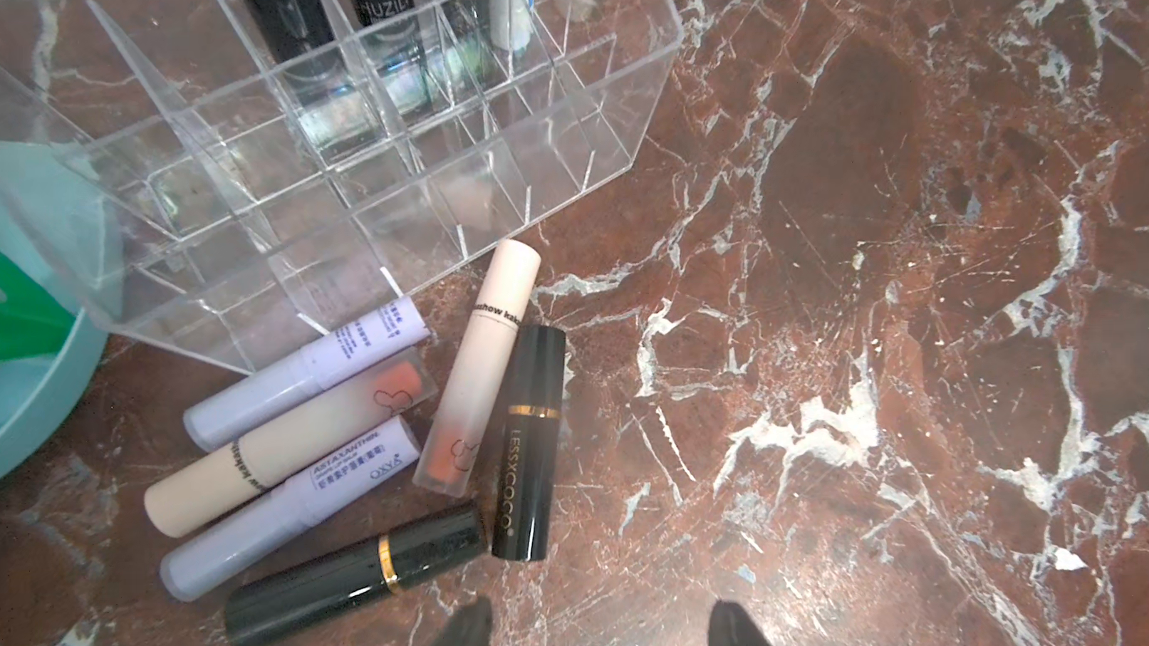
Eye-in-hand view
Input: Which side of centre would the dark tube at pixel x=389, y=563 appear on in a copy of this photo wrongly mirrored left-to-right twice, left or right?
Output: Left.
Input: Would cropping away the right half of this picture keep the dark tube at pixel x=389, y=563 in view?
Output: Yes.
